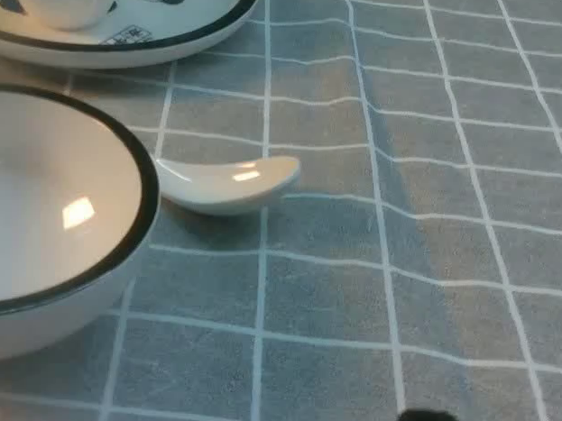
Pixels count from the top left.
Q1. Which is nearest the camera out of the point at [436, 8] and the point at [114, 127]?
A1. the point at [114, 127]

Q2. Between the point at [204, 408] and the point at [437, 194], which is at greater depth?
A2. the point at [437, 194]

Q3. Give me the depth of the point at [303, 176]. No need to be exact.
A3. 361 mm

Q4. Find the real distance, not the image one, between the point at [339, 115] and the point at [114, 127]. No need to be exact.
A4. 147 mm

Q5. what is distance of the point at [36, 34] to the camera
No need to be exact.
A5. 409 mm

